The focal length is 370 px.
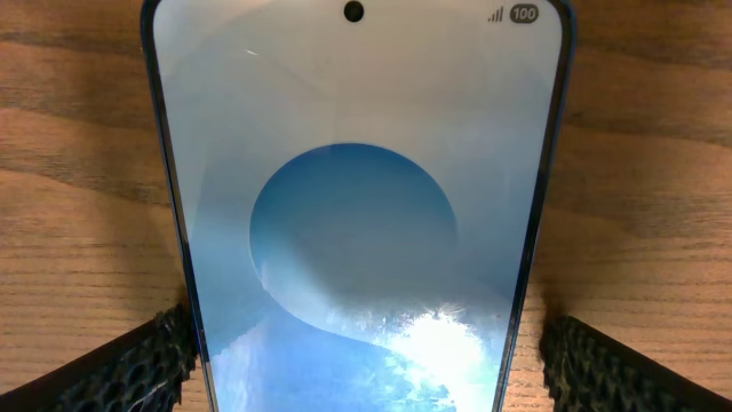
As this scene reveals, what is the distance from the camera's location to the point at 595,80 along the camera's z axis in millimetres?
73

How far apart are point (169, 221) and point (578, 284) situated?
0.098 metres

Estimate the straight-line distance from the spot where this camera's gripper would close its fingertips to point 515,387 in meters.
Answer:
0.045

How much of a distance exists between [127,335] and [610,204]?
10.8 cm

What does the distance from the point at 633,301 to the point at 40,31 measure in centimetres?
14.3

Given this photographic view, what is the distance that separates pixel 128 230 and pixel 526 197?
89 mm

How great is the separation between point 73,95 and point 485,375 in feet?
0.360

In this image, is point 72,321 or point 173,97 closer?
point 173,97

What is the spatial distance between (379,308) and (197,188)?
46mm

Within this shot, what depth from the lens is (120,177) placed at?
0.082 m

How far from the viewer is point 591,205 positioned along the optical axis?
8.2 centimetres

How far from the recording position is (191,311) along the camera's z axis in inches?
3.41

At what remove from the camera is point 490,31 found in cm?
6.2

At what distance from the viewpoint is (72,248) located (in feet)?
0.291

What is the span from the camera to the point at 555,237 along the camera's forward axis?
3.36 inches

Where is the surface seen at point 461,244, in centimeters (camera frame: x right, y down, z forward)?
(1.9, 0.8, 7.6)

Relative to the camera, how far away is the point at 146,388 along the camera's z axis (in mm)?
77

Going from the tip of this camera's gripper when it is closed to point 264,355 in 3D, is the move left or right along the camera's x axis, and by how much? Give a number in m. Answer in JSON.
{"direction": "left", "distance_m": 0.024}

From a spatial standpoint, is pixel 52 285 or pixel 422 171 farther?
pixel 52 285

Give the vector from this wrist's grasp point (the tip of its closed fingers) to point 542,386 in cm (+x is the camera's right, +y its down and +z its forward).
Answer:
(4.9, 1.6, 0.6)

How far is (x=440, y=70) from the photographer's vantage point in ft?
0.211

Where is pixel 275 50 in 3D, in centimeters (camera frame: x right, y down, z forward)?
(-1.6, -2.7, 6.4)

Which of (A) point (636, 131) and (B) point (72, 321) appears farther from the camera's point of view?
(B) point (72, 321)

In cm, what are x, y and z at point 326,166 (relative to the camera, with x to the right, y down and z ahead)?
(-0.8, -0.8, 7.1)
